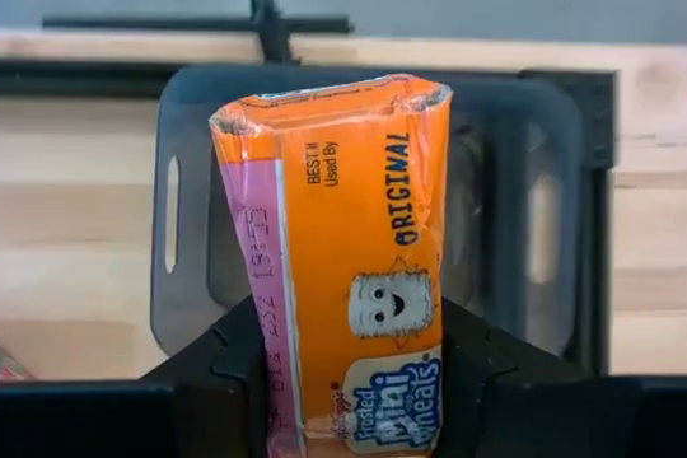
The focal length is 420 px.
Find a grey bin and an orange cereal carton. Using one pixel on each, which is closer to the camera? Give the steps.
Grey bin: pixel (517, 132), depth: about 25.7 cm
Orange cereal carton: pixel (332, 152), depth: about 6.5 cm
Comparison: 6.5 < 25.7
Closer: orange cereal carton
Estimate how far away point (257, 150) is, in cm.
6.5
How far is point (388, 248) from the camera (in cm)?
6.6
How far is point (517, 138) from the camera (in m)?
0.258
